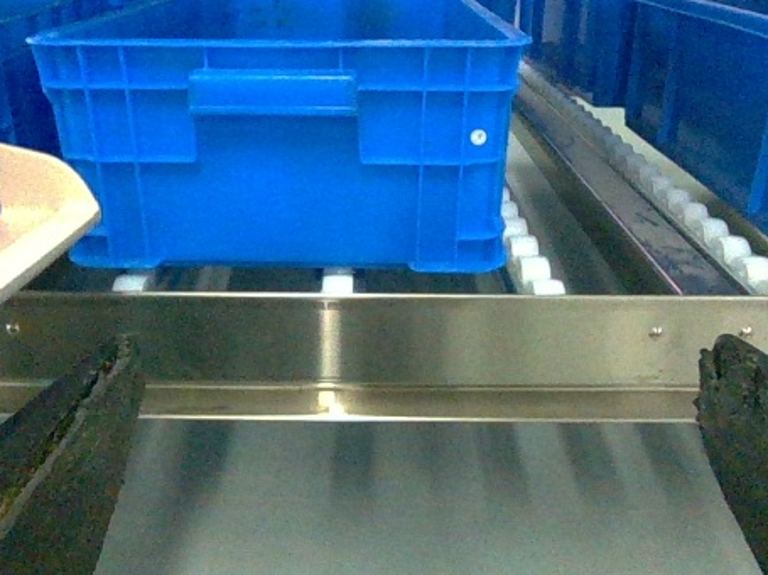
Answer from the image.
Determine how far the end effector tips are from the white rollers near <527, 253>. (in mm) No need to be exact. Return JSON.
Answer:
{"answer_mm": 417}
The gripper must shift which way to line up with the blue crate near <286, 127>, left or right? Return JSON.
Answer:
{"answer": "left"}
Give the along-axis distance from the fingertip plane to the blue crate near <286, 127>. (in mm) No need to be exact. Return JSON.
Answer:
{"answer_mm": 328}
